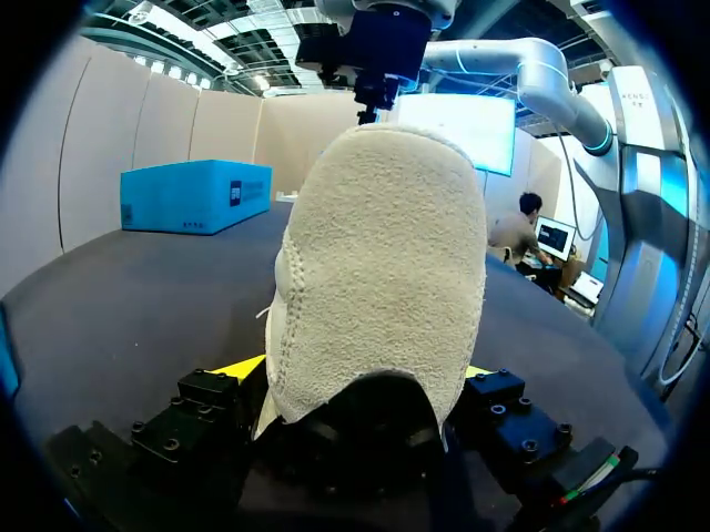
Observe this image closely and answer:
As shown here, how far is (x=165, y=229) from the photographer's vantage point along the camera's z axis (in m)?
0.362

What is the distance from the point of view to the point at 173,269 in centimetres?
22.7

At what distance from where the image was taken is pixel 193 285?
0.672ft

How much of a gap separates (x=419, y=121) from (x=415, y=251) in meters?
2.125

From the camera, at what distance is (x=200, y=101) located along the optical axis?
1569 mm

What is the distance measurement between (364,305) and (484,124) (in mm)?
1970

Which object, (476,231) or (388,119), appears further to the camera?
(388,119)

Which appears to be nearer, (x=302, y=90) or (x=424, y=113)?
(x=424, y=113)

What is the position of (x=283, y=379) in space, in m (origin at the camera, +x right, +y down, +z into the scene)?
(-0.020, 0.032, 0.062)

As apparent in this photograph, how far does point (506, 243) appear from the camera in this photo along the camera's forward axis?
5.424ft

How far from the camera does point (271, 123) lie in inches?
85.59

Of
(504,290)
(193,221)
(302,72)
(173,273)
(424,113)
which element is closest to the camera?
(173,273)

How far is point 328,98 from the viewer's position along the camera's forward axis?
6.473 feet

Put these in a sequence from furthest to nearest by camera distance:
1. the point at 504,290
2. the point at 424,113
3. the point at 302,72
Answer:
the point at 302,72, the point at 424,113, the point at 504,290

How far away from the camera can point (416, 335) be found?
0.061m

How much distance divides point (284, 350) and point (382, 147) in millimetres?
63

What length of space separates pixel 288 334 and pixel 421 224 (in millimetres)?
47

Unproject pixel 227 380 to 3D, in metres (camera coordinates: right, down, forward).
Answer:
(-0.045, 0.039, 0.069)

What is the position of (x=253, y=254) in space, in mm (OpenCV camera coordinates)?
(-141, -25, 314)

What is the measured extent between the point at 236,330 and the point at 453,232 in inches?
6.32

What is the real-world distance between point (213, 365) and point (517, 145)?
8.839 feet

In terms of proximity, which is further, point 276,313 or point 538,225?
point 538,225

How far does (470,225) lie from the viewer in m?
0.060
